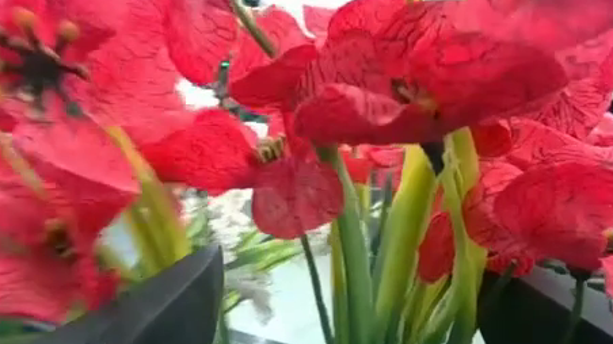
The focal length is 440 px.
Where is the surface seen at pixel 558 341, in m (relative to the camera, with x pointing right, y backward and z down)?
(0.043, -0.073, 0.029)

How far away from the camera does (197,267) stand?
8.9cm

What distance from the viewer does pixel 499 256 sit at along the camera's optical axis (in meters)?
0.09

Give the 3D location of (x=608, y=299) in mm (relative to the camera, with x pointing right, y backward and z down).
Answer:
(52, -73, 22)

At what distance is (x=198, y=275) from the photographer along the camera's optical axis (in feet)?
0.28

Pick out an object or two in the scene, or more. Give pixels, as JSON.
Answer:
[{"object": "green stems", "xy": [356, 306]}]

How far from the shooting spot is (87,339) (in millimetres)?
61

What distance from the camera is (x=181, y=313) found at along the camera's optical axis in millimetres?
77

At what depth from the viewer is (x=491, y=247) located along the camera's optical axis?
0.305 ft

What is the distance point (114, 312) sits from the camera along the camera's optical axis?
69 millimetres

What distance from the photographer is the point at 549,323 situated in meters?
0.07
